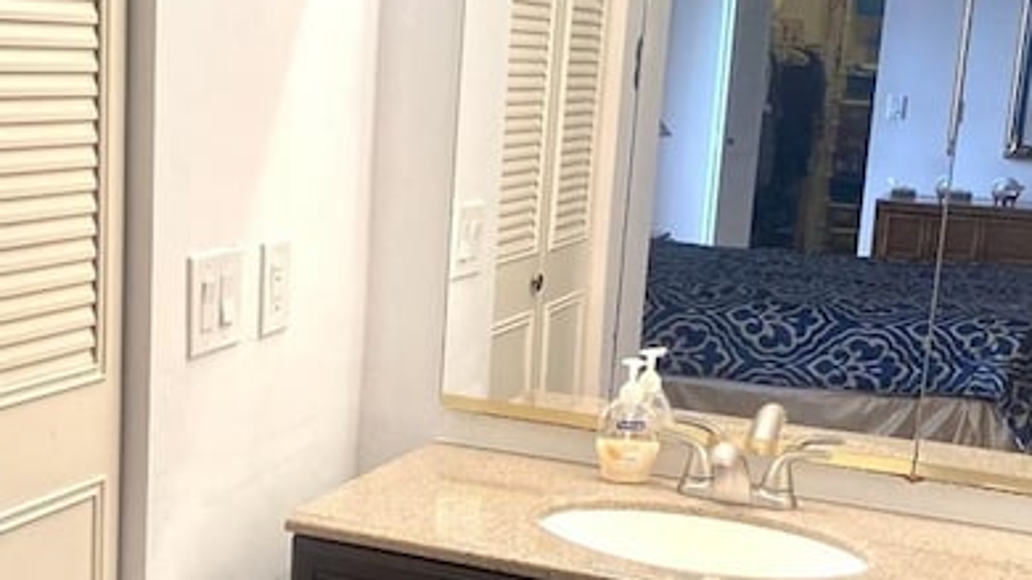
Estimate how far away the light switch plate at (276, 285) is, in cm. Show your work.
Edges: (276, 243), (274, 337)
Physical span ≈ 12.4 cm
Span in pixels = √((276 - 274)² + (337 - 243)²) = 94 px
Focal length ≈ 1710 px
Distance = focal length × physical span / span in pixels = 1710 × 12.4 / 94 = 225.6 cm
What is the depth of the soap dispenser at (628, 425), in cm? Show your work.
Edges: (655, 348), (617, 483)
Physical span ≈ 19.0 cm
Span in pixels = √((655 - 617)² + (483 - 348)²) = 140 px
Distance = focal length × physical span / span in pixels = 1710 × 19.0 / 140 = 232.1 cm
